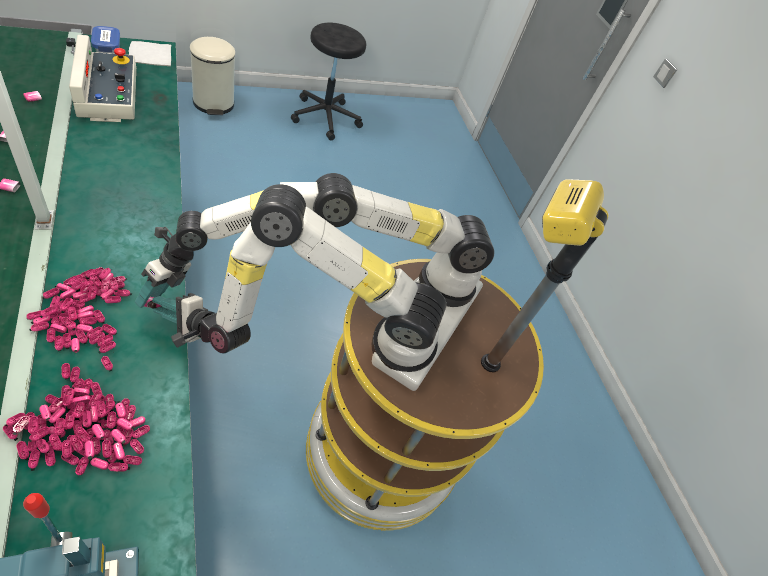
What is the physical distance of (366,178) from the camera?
3.24 metres

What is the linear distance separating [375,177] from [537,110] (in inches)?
40.09

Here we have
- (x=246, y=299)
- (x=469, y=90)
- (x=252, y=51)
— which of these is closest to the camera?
(x=246, y=299)

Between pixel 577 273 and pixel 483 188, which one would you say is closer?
pixel 577 273

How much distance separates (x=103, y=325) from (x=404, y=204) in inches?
33.96

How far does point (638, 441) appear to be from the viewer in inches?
97.56

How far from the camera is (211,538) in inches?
72.96

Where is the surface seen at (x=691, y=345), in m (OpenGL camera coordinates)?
(1.266, -0.237, -2.198)

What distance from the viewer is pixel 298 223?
1.06m

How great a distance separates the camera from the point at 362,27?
3.43 metres

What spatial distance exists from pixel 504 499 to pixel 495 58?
2696 mm

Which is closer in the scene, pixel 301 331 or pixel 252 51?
pixel 301 331

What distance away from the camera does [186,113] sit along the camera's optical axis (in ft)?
10.60

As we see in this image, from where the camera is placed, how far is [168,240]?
1331 mm

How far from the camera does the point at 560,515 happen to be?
2196 mm

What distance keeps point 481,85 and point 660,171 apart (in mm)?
1704

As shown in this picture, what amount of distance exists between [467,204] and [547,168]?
521mm

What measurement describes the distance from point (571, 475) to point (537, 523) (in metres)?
0.29

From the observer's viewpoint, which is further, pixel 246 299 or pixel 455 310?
pixel 455 310

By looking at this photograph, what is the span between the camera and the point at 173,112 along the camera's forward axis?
80.58 inches

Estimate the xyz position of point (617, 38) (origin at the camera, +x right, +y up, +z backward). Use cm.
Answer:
(108.7, 116.2, -248.6)

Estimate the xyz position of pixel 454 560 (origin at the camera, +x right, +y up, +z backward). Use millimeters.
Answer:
(263, -1017, -1992)

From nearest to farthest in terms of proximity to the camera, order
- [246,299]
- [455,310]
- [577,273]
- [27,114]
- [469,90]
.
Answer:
[246,299] < [455,310] < [27,114] < [577,273] < [469,90]
